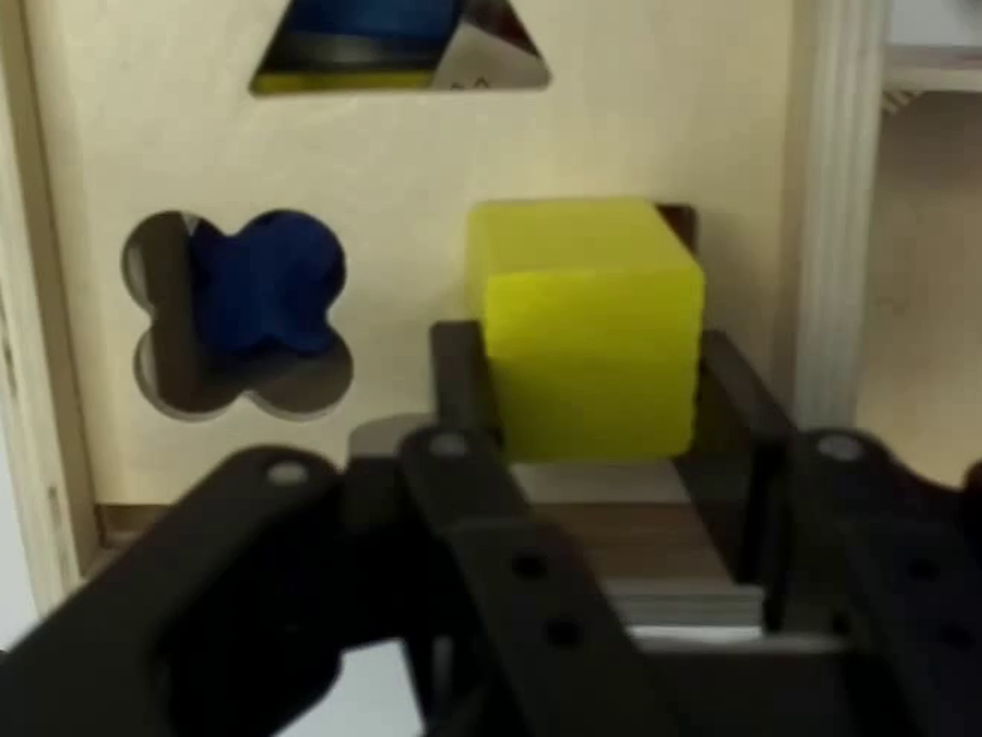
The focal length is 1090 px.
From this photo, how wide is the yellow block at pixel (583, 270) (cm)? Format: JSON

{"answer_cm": 3.1}

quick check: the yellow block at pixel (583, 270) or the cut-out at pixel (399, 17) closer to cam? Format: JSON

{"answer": "yellow block"}

